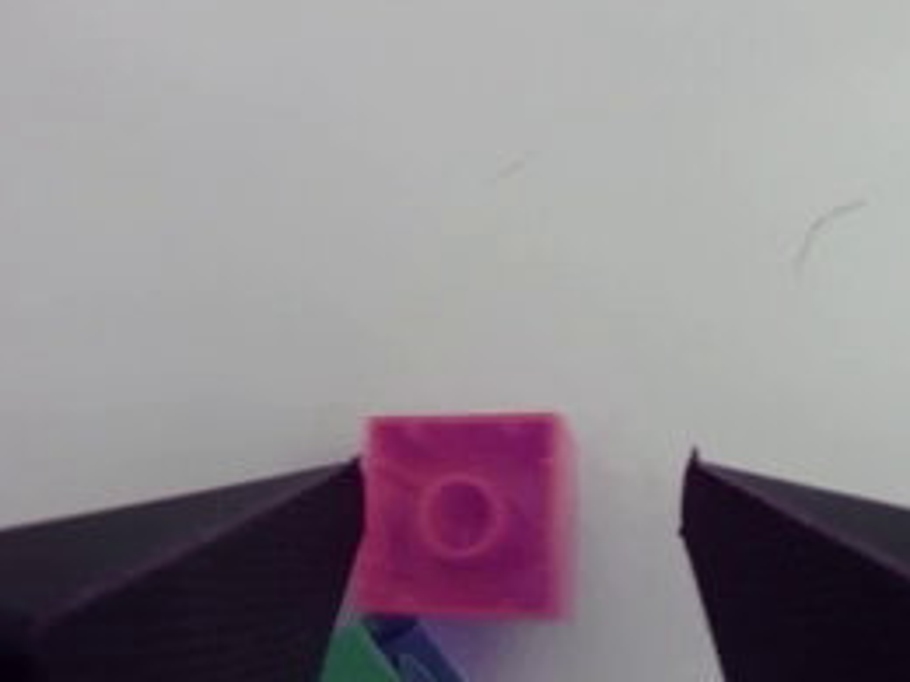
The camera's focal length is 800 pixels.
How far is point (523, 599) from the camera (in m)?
0.113
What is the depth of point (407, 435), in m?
0.123
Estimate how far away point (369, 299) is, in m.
0.154
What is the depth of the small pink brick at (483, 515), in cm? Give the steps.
Physical span ~ 3.2 cm
Endpoints: (365, 515), (572, 515)
Span in the image = 572 - 365 = 207 px
Depth = focal length * physical span / span in the image = 800 * 3.2 / 207 = 12.4 cm
